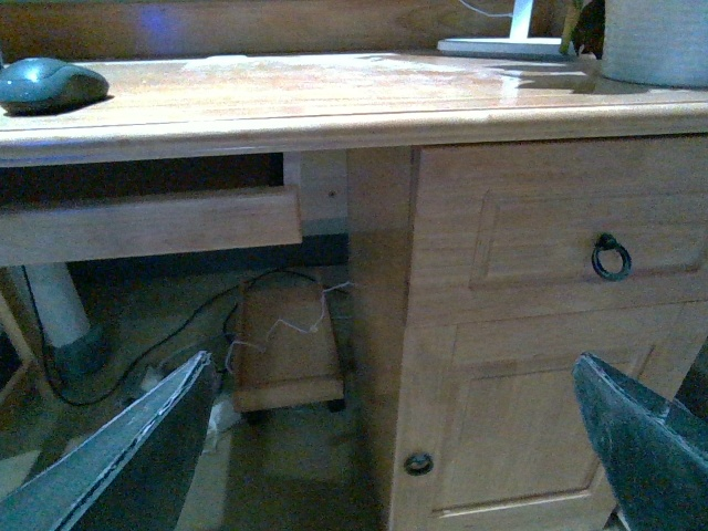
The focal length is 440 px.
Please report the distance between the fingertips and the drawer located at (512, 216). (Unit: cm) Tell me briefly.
Approximately 34 cm.
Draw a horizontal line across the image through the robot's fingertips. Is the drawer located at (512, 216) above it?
Yes.
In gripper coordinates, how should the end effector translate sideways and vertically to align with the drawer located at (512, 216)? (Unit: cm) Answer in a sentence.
It's 14 cm right and 9 cm down in the gripper's frame.
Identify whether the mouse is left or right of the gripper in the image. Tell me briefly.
My answer: left.
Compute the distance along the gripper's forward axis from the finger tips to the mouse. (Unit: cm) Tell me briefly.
Approx. 31 cm.
